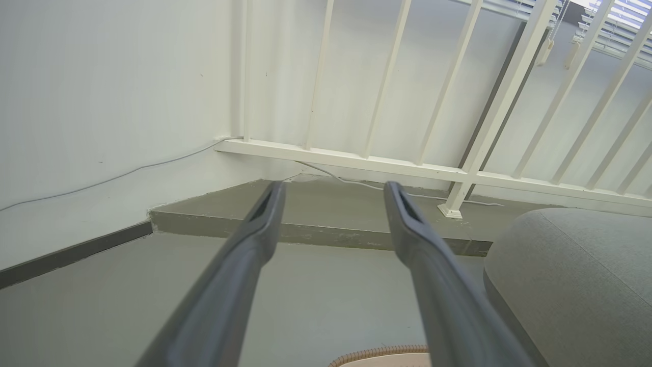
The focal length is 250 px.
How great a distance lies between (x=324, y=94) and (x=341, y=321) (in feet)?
2.390

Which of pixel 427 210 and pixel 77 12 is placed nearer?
pixel 77 12

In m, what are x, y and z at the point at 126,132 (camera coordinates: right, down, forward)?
(-0.445, -0.099, 0.552)

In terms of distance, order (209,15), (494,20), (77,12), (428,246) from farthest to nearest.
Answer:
(494,20)
(209,15)
(77,12)
(428,246)

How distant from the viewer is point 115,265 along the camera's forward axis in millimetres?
599

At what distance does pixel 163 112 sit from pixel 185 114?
0.171 feet

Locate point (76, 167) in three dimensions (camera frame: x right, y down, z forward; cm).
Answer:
(-52.4, -1.9, 51.1)

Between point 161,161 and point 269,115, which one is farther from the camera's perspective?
point 269,115

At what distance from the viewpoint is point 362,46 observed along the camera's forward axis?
2.821 ft

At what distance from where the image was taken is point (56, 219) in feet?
1.720

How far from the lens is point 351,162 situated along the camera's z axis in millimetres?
801

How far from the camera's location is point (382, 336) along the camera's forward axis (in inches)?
22.16

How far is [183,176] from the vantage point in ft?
2.325

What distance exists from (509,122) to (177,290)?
118.8 cm

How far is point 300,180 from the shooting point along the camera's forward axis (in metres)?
0.979

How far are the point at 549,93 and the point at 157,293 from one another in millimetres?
1327

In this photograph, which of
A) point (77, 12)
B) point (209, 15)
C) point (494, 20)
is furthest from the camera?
point (494, 20)

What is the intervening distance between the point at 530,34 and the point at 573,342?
75.9cm

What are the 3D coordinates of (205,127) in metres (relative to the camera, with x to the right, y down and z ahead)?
(-0.328, -0.135, 0.689)

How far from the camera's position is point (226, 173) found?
81.8cm

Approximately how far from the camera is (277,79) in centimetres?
79.6

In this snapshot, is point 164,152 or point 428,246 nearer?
point 428,246

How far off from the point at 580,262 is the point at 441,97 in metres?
0.520
